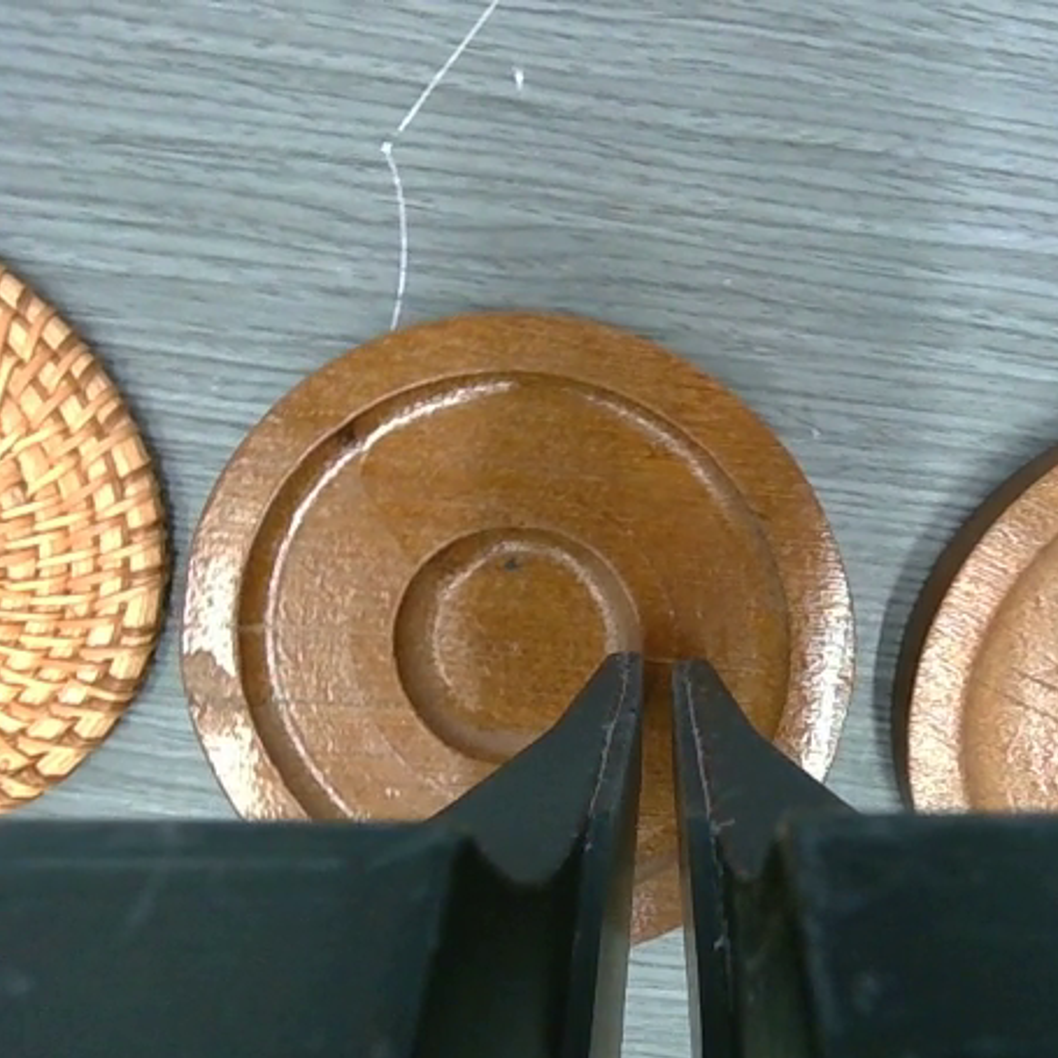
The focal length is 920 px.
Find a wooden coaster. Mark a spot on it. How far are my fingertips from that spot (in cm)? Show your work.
Where the fingertips would meet: at (655, 678), depth ≈ 14.9 cm
Wooden coaster: at (498, 501), depth ≈ 14.6 cm
Ahead = object depth − fingertip depth = 14.6 − 14.9 = -0.3 cm
Right of the fingertips ≈ -2.5 cm
Down from the fingertips ≈ -2.9 cm
Straight-line distance = √(ahead² + right² + down²) = √((-0.3)² + (-2.5)² + (-2.9)²) = 3.8 cm
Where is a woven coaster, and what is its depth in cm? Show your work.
Location: (47, 535)
Edge pixels: (51, 310), (51, 784)
Apparent size = 784 − 310 = 474 px
Actual size ≈ 8.0 cm
Depth = focal length × actual size / apparent size = 920 × 8.0 / 474 = 15.5 cm
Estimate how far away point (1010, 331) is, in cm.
15.2
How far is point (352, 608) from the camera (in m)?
0.148
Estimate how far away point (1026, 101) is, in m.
0.146
